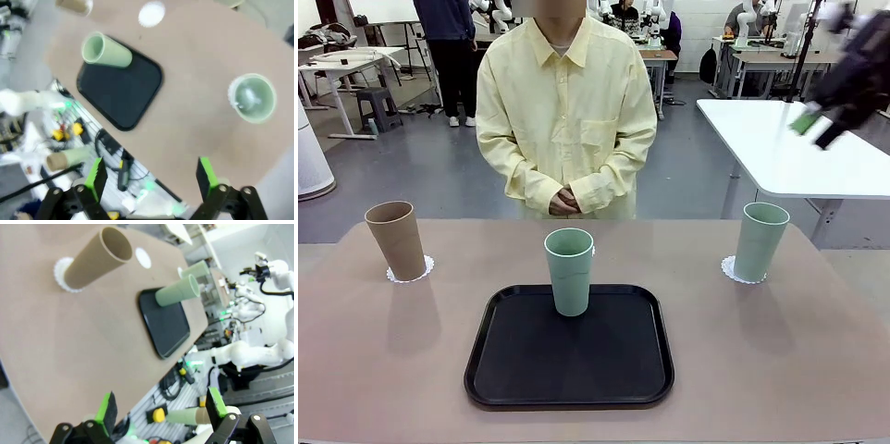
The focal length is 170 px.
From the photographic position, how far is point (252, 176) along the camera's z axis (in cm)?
40.8

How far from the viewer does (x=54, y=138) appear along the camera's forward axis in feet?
2.845

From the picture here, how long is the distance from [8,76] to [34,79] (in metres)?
1.616

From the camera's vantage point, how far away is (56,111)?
872 millimetres

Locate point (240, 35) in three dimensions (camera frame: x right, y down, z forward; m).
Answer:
(0.263, -0.230, 0.394)

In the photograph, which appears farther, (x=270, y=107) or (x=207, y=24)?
(x=207, y=24)

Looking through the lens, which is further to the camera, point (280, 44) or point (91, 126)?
point (91, 126)

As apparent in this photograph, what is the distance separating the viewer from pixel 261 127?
0.391 m

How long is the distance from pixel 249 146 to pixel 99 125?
26.29 inches

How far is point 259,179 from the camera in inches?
15.72

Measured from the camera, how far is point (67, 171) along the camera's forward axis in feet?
2.287

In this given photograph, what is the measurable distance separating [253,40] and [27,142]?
1526 mm

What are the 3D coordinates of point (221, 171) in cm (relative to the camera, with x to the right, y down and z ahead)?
(22.0, 17.1, 44.9)

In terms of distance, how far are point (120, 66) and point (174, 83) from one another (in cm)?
18.8

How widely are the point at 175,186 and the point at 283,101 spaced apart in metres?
0.429

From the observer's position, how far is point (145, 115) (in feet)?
1.778

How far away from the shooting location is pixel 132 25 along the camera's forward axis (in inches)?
21.29

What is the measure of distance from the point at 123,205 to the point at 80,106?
0.587 metres

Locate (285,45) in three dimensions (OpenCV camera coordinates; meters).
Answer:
(0.396, -0.199, 0.333)

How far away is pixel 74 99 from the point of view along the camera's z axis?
2.909ft

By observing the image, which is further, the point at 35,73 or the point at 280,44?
the point at 35,73

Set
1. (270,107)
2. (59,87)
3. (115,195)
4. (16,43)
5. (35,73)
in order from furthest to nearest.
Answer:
1. (16,43)
2. (35,73)
3. (59,87)
4. (115,195)
5. (270,107)

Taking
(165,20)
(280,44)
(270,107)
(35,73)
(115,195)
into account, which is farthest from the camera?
(35,73)
